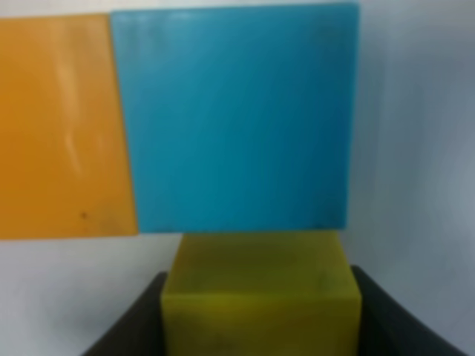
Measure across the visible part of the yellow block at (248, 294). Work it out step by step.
Actual size ~ 4.3 cm
Endpoints: (162, 294), (359, 294)
Size in the image = 359 - 162 = 197 px
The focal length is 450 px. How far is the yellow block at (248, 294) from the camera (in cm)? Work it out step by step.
Distance = focal length * actual size / size in the image = 450 * 4.3 / 197 = 9.8 cm
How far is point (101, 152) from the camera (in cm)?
8.4
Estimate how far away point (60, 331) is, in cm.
8.8
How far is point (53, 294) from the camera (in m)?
0.152
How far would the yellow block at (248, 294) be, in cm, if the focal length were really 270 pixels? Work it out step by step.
Distance = focal length * actual size / size in the image = 270 * 4.3 / 197 = 5.9 cm
